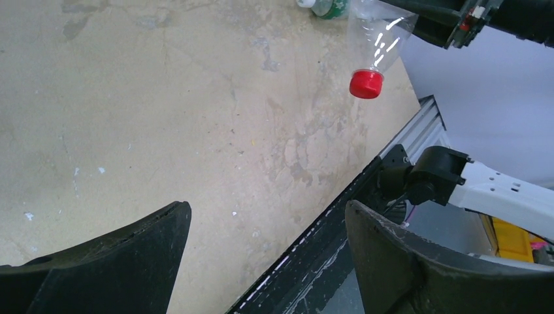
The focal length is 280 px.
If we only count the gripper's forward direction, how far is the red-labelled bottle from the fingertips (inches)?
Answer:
~8.0 in
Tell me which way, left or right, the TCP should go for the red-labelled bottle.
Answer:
right
